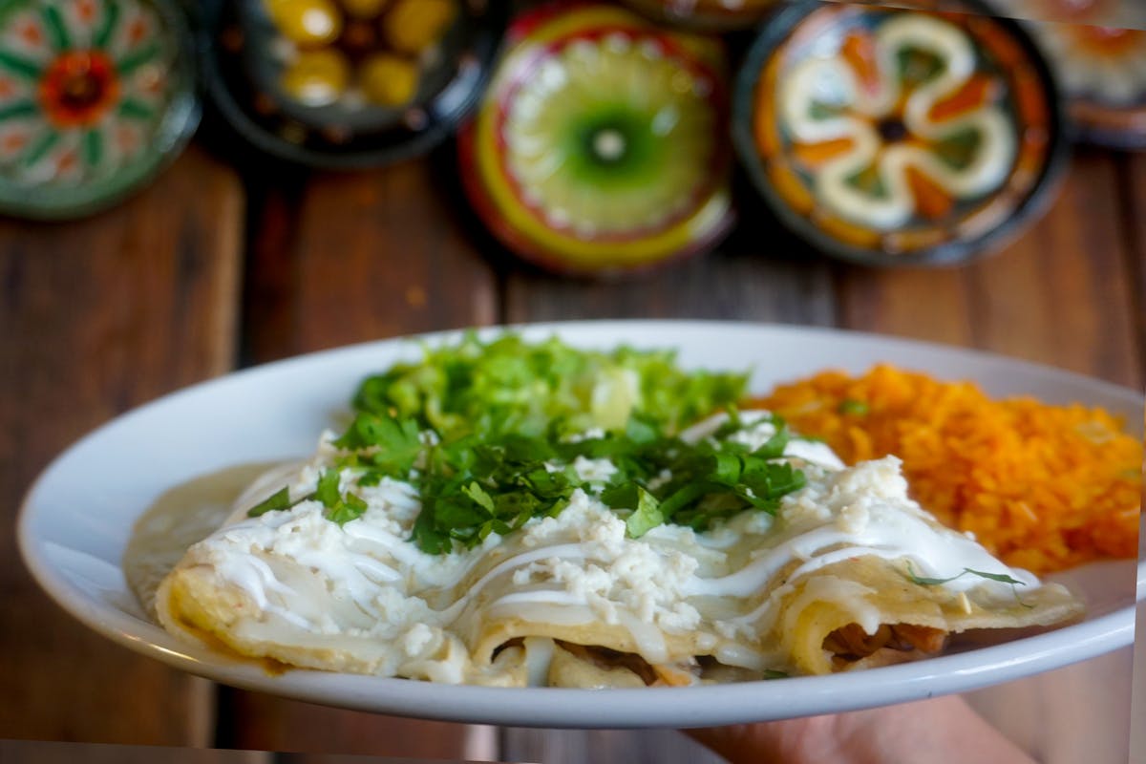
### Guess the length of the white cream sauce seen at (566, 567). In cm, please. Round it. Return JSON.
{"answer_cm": 20}

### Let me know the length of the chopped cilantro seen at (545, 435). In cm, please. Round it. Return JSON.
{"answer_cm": 14}

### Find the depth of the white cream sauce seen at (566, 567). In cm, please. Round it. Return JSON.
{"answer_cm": 36}

